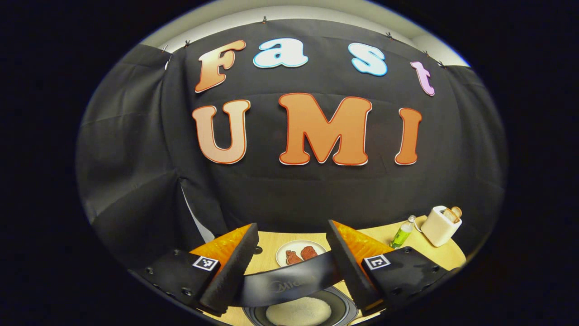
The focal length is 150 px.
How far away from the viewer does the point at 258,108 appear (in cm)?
53.7

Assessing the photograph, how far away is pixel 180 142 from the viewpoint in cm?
63.9

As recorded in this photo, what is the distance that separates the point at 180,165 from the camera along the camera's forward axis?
67.2cm

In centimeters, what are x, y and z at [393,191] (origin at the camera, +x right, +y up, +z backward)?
(53.9, -15.2, -60.1)

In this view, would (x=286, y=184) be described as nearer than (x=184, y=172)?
Yes

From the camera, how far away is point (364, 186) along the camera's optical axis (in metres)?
0.60

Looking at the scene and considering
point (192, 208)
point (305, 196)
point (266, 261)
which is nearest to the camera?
point (266, 261)

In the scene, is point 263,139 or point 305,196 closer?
point 263,139

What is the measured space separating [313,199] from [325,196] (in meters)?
0.06

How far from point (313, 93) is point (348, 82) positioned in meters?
0.17

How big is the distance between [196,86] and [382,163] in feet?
3.31

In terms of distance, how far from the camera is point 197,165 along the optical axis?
72.4cm

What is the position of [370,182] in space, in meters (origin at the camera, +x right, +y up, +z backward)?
(0.376, -0.086, -0.597)

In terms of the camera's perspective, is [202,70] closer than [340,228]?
No

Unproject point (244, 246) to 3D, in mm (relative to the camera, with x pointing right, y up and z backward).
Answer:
(-38, -78, -103)

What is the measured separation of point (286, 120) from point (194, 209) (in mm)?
855

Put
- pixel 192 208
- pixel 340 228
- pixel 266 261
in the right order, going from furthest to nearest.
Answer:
pixel 192 208 > pixel 266 261 > pixel 340 228

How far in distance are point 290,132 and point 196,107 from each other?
51.1cm

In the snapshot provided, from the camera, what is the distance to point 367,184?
60.2 centimetres

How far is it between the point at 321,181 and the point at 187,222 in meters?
0.89

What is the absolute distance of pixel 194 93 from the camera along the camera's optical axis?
1.763 ft

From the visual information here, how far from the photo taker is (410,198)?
601 millimetres

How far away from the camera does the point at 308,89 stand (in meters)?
0.50
